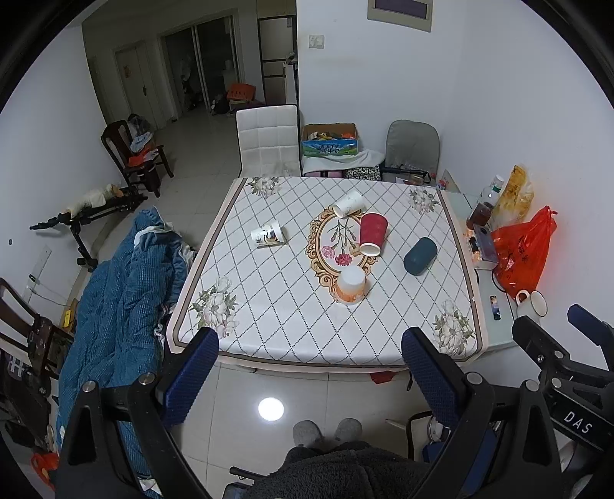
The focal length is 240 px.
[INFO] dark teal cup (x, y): (421, 255)
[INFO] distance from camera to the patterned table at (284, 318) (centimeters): 57.1
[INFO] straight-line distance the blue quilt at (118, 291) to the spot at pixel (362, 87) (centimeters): 183.8
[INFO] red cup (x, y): (373, 233)
